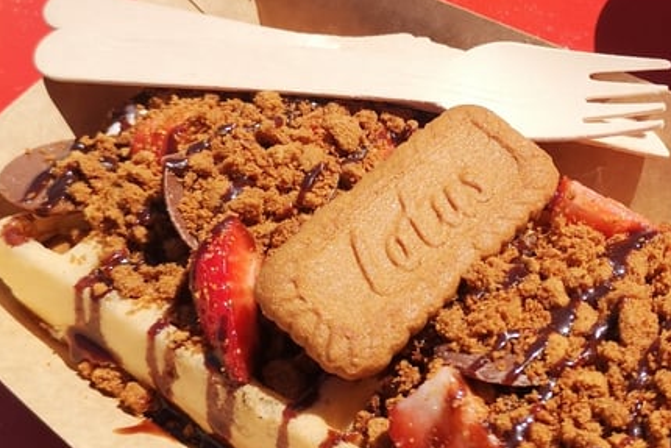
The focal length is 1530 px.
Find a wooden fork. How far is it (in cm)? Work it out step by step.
Location: (353, 69)
Edges: (49, 36), (662, 106)
Apparent span = sqrt((662 - 49)^2 + (106 - 36)^2) = 617 px
Actual span ≈ 13.1 cm
Distance from the camera = focal length * actual span / apparent span = 1530 * 13.1 / 617 = 32.5 cm
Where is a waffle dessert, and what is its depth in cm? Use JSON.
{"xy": [462, 367], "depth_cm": 27.9}
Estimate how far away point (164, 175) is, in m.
0.308
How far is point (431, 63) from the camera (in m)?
0.327
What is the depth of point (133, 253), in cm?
31.1
